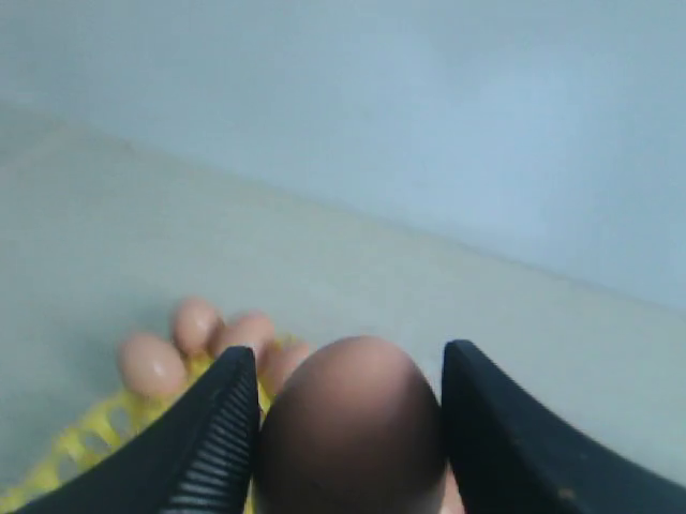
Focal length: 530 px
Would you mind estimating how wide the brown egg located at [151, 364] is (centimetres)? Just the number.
4.8
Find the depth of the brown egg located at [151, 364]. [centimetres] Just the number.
40.7
